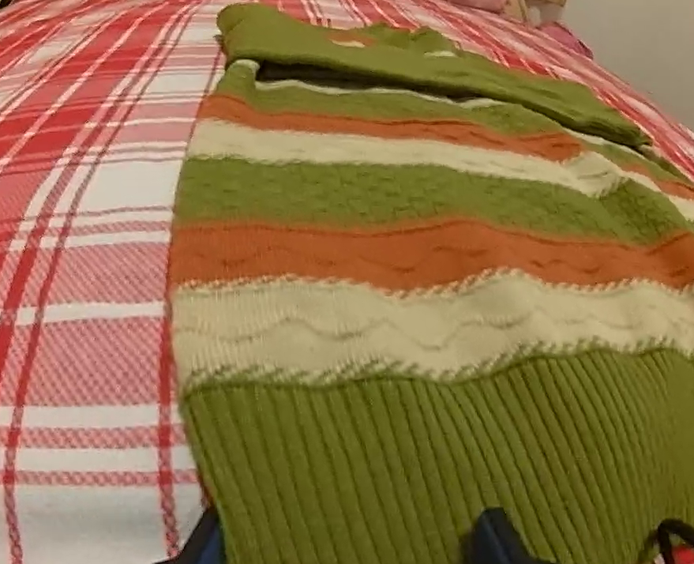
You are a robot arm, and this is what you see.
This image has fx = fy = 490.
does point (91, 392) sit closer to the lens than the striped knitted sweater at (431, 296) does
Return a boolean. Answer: True
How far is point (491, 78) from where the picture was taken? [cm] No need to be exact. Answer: About 37 cm from the camera.
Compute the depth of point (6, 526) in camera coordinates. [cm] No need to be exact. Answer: Roughly 8 cm.
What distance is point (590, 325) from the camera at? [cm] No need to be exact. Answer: 16 cm or so.
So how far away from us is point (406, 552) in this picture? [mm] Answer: 97 mm.
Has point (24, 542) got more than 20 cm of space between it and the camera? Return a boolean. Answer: False
